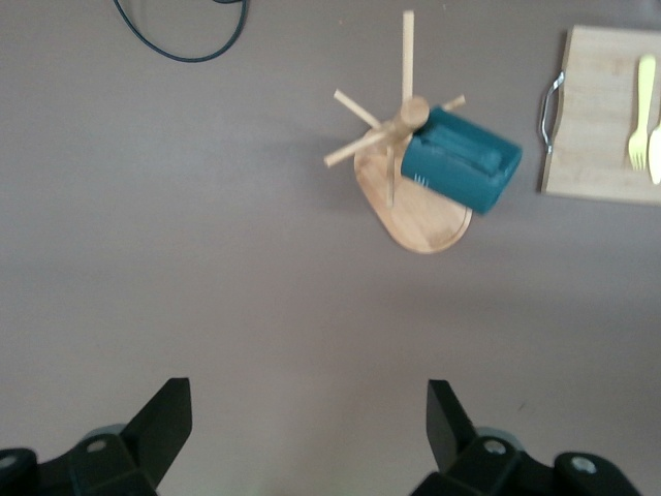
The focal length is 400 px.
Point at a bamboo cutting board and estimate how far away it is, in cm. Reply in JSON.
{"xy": [589, 165], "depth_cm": 60.1}
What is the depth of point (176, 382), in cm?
14.5
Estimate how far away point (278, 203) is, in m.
0.641
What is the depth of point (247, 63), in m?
0.612
